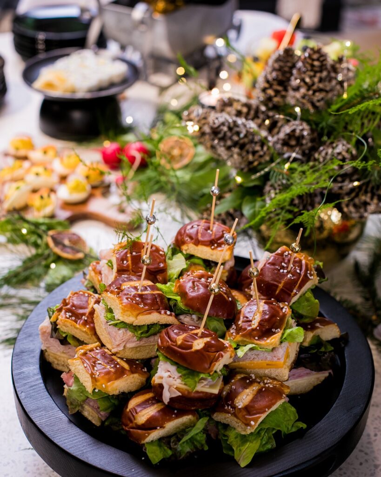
Q: Camera-to-pretzel bun slider located at x=190, y=366 range? Roughly is fine.
A: roughly 71 cm
Q: Please determine how far apart the wooden skewer located at x=211, y=299 and the surface at x=322, y=235 are. Roughly is fine.
A: roughly 26 cm
Q: How far does the wooden skewer located at x=211, y=299 lie from the point of view of this shot? Roughly is fine.
A: roughly 73 cm
Q: Depth check: which is nearer the camera, the surface at x=219, y=318 or the surface at x=322, y=235?
A: the surface at x=219, y=318
Q: i need the depth for the surface at x=307, y=385
Roughly is fine.
A: roughly 78 cm
Q: How far is the surface at x=307, y=385 from the pretzel bun slider located at x=190, y=366? Roughly is fine.
A: roughly 13 cm
